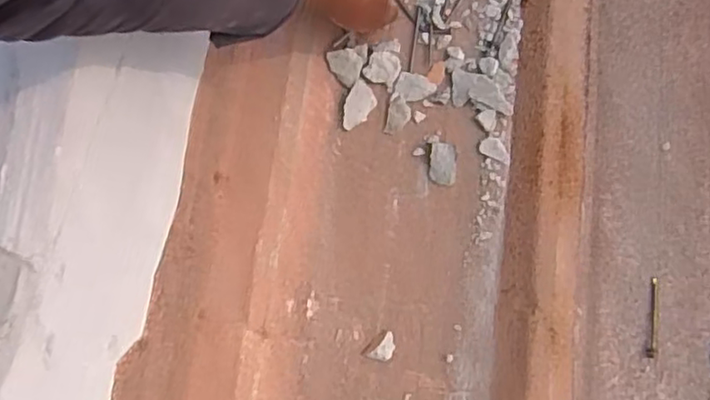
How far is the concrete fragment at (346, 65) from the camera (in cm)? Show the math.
Edges: (347, 47), (347, 89)
True span ≈ 4.5 cm
Span in pixels = 89 − 47 = 42 px
Focal length ≈ 640 px
Depth = focal length × true span / span in pixels = 640 × 4.5 / 42 = 68.6 cm
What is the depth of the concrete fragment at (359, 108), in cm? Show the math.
Edges: (372, 89), (343, 129)
True span ≈ 5.2 cm
Span in pixels = √((372 − 343)² + (129 − 89)²) = 49 px
Depth = focal length × true span / span in pixels = 640 × 5.2 / 49 = 67.9 cm
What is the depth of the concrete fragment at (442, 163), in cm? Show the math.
Edges: (442, 141), (442, 187)
True span ≈ 4.6 cm
Span in pixels = 187 − 141 = 46 px
Depth = focal length × true span / span in pixels = 640 × 4.6 / 46 = 64.0 cm
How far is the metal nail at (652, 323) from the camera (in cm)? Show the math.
Edges: (653, 277), (651, 359)
True span ≈ 7.9 cm
Span in pixels = √((653 − 651)² + (359 − 277)²) = 82 px
Depth = focal length × true span / span in pixels = 640 × 7.9 / 82 = 61.7 cm
